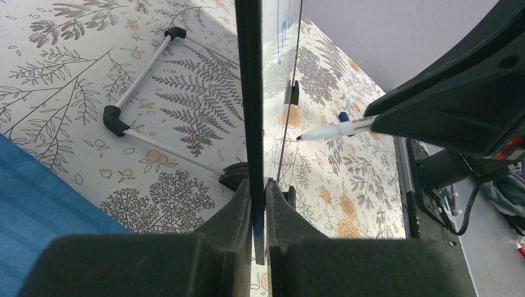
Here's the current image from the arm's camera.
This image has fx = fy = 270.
For alignment with the marker at (348, 128), the direction of travel is right.
